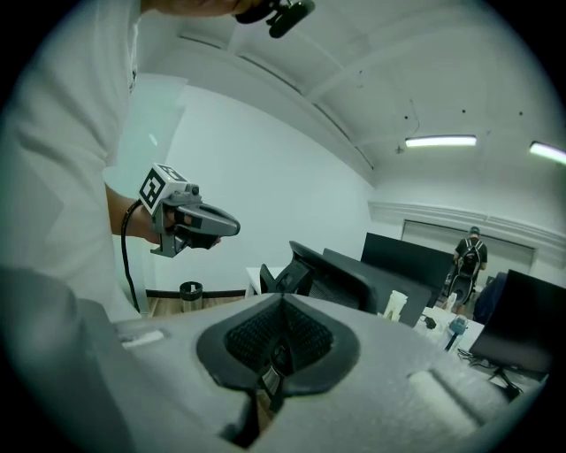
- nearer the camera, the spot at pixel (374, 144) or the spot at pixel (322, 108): the spot at pixel (322, 108)
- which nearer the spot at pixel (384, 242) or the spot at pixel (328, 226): the spot at pixel (384, 242)
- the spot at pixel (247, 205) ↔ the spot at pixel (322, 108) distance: 2.69 m
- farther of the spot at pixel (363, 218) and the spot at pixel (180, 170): the spot at pixel (363, 218)
